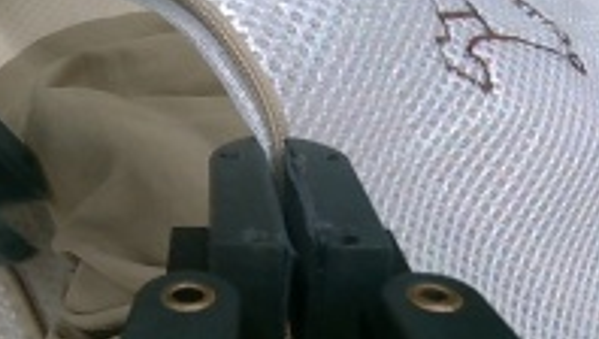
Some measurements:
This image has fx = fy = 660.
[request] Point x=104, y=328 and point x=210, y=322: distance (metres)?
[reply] I'd say 0.119 m.
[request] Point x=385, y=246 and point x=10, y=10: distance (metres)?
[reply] I'd say 0.205 m.
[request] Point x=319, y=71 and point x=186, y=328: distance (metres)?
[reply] I'd say 0.099 m.
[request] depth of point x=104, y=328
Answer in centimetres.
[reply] I'd say 17.5 cm.
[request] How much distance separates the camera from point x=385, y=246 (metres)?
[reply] It's 0.080 m away.
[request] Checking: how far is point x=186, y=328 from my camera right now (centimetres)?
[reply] Depth: 6.7 cm.
